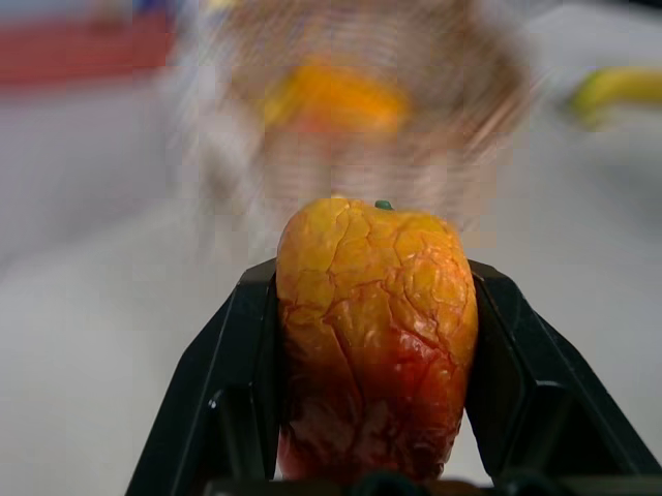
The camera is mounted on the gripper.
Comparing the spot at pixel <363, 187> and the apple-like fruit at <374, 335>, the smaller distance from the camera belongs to the apple-like fruit at <374, 335>.
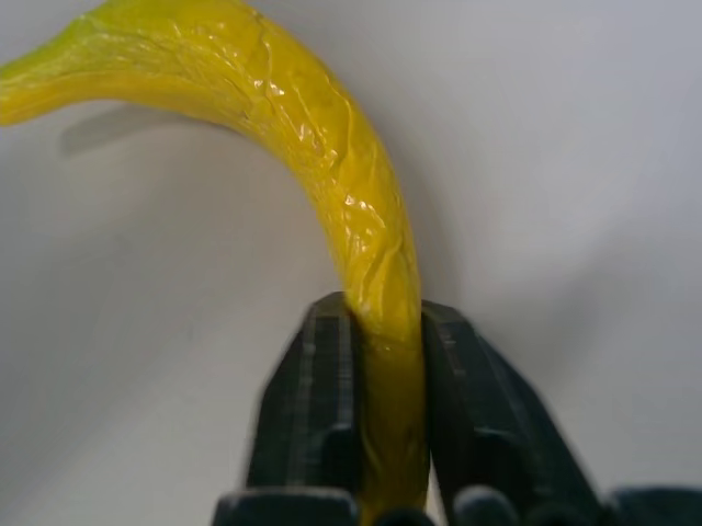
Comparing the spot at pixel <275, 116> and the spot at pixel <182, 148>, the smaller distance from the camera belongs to the spot at pixel <275, 116>.
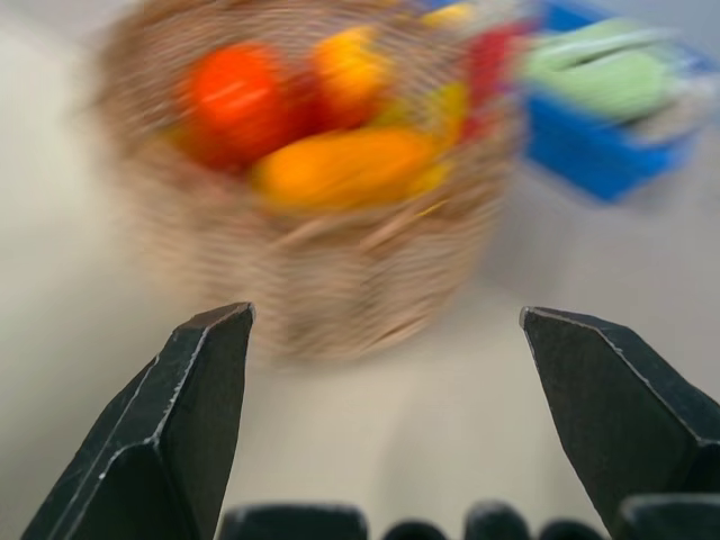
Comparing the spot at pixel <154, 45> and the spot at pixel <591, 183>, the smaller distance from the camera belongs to the spot at pixel <154, 45>.
